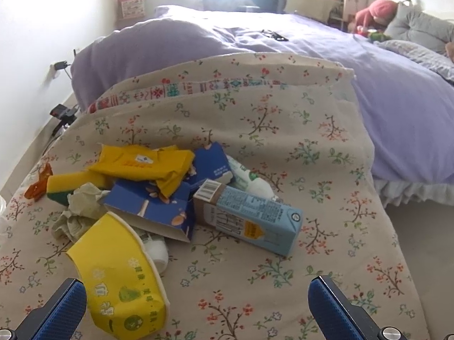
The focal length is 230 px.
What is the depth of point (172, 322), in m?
0.216
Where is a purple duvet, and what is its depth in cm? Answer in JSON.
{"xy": [294, 45], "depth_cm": 35.6}
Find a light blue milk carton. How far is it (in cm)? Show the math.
Location: (249, 220)
Edges: (193, 198), (297, 235)
Apparent size = √((297 − 193)² + (235 − 198)²) = 110 px
Real size ≈ 12.9 cm
Depth = focal length × real size ÷ apparent size = 230 × 12.9 ÷ 110 = 27.0 cm
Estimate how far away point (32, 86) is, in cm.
79.7
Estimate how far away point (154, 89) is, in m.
0.343
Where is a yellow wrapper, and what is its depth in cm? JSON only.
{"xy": [146, 167], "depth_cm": 30.0}
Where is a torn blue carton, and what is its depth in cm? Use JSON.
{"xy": [157, 213], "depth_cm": 26.9}
